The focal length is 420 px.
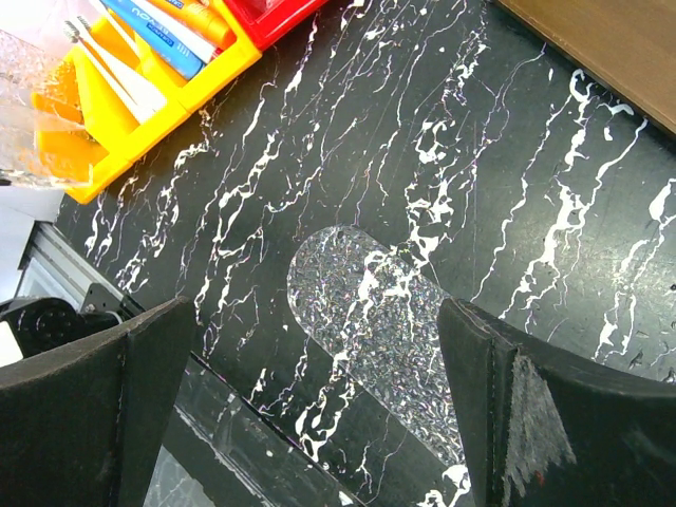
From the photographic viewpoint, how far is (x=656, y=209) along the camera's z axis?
0.295m

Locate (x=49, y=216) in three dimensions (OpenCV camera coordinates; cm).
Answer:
(-50.4, -7.2, 71.5)

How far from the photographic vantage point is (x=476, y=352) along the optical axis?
4.37 inches

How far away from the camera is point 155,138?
534mm

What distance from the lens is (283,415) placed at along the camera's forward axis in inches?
16.97

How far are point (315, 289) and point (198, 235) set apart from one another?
7.47 inches

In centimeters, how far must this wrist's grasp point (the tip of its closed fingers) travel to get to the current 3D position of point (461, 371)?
5.4

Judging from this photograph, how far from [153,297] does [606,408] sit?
22.42 inches

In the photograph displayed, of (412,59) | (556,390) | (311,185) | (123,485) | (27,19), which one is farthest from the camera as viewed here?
(27,19)

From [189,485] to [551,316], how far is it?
44.0 centimetres

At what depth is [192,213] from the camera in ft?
1.740

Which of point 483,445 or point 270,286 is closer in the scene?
point 483,445

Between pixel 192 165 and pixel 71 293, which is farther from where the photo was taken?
pixel 71 293

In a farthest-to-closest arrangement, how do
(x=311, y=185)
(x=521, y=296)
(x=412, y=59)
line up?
(x=311, y=185), (x=412, y=59), (x=521, y=296)

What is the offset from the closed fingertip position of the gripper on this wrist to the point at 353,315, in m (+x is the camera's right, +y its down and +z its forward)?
(0.022, 0.039, 0.254)

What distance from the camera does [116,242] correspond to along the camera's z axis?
604mm

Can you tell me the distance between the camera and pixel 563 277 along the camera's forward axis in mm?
319

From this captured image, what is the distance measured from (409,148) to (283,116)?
16.3 cm

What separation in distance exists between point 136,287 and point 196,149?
0.208m

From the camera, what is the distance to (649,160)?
0.985 feet

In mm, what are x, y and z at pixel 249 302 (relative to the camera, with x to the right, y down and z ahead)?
(-100, 51, 469)

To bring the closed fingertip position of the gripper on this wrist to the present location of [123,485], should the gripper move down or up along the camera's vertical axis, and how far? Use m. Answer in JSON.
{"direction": "down", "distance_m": 0.036}

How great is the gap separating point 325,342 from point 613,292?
24.9 cm

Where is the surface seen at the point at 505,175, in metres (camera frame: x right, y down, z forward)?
(0.140, -0.069, 0.349)

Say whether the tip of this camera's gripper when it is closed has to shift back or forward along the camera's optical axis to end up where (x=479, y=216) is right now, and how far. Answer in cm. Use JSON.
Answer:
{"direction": "forward", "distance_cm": 20.7}

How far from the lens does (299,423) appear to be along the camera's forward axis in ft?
1.380

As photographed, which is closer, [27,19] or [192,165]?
[192,165]
